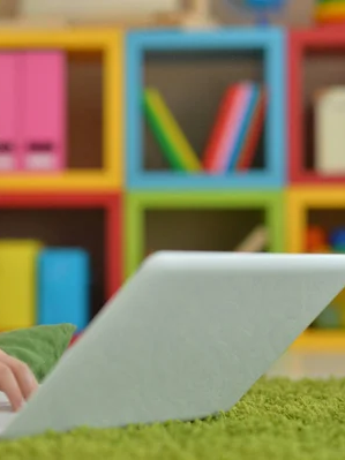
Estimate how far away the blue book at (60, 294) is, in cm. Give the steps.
Endpoints: (78, 247), (78, 331)
Actual size: about 21.3 cm
Apparent size = 331 - 247 = 84 px
Focal length: about 1080 px
Distance from the camera = focal length * actual size / apparent size = 1080 * 21.3 / 84 = 273.9 cm
